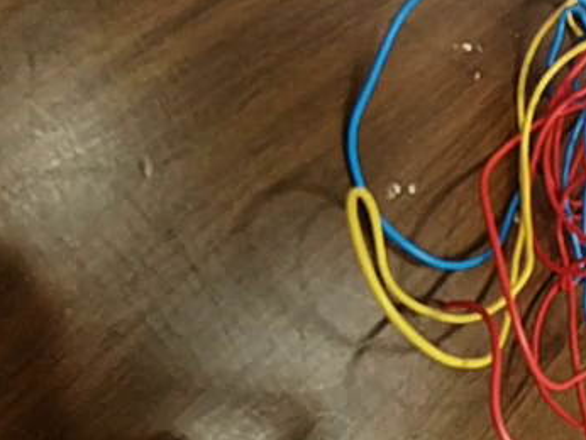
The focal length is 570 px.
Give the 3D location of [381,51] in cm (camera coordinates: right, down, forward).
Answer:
(2.0, -3.8, 12.5)

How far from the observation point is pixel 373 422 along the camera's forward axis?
0.12 metres

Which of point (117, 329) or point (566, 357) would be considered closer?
point (117, 329)

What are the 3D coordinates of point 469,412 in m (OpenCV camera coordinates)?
(0.045, 0.050, 0.137)

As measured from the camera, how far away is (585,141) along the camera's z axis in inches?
5.02

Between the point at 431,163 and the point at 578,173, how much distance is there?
0.05 metres

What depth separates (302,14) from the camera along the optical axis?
12.1 centimetres

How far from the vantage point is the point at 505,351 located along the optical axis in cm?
14.5

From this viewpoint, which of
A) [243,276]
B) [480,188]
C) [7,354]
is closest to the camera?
[7,354]

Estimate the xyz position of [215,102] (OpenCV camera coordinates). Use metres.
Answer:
(-0.016, -0.023, 0.111)

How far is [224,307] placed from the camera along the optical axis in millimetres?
109

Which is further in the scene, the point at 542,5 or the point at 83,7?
the point at 542,5

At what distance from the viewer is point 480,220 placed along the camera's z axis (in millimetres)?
144

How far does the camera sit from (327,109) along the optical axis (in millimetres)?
123

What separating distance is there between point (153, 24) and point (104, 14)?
10mm

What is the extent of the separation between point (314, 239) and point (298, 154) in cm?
1.8

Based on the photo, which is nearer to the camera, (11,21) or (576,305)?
(11,21)

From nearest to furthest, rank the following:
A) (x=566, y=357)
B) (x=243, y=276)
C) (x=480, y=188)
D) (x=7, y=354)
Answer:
(x=7, y=354) → (x=243, y=276) → (x=480, y=188) → (x=566, y=357)

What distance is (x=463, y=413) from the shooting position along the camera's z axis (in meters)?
0.14

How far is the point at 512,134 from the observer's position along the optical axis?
15.2 cm

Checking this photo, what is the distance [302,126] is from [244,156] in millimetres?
15

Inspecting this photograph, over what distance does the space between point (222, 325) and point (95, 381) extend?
1.05 inches

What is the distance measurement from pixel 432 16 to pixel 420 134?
3.4cm
